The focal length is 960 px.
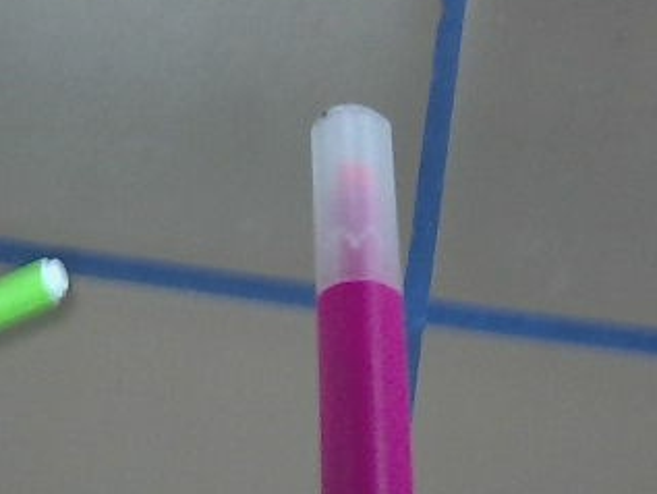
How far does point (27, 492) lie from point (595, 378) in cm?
21.4

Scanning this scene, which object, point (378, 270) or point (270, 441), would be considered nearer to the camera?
point (378, 270)

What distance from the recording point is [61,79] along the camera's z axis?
371mm

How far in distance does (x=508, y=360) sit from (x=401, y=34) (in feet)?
0.430

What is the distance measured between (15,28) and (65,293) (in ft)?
0.348

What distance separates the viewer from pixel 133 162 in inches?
14.46

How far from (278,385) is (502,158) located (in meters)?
0.120

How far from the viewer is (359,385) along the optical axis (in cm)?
16.4

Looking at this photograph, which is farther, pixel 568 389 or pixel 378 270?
pixel 568 389

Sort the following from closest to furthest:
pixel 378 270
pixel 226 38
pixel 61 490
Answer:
pixel 378 270
pixel 61 490
pixel 226 38

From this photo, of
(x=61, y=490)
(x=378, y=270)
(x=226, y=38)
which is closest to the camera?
(x=378, y=270)

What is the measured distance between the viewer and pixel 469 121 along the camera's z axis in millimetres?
371

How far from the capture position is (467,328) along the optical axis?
361 mm

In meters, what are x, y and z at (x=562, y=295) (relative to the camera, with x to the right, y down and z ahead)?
(0.087, 0.018, 0.363)

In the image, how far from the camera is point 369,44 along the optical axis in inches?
14.76

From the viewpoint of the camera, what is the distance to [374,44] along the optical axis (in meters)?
0.375

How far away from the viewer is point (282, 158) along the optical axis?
0.368m

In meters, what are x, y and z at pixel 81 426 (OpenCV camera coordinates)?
(-0.091, 0.067, 0.354)

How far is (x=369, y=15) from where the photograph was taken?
0.377 metres

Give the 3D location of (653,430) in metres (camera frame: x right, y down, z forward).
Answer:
(0.120, 0.068, 0.357)

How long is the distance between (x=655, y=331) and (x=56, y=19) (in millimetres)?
257

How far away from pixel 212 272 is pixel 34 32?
118 mm
